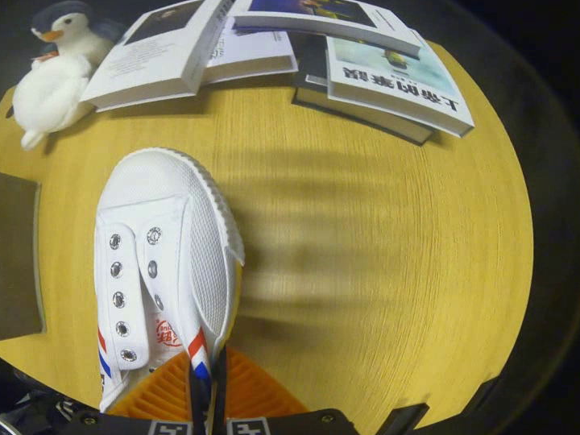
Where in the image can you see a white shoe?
[162,269]

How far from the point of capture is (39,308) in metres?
0.223

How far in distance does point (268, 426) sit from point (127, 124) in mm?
386

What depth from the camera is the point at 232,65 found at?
0.822 ft

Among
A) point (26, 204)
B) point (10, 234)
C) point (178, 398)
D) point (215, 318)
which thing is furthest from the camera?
point (26, 204)

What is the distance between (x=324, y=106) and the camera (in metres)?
0.300

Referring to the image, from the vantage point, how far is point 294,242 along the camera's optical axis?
0.270 m

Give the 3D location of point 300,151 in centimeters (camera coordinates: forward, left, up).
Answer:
(29.2, -1.6, 8.5)

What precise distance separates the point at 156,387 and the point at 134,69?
13.25 inches

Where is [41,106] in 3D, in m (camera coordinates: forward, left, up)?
(0.203, 0.301, 0.192)

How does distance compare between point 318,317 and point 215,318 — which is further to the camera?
point 318,317

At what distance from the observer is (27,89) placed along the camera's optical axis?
18.4 centimetres

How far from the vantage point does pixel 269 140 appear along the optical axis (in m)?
0.293

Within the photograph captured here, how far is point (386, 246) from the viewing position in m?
0.275

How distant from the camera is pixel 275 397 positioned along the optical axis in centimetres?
8.1

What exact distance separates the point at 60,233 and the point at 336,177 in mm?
360

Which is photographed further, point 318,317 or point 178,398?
point 318,317

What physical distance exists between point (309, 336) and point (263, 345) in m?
0.051
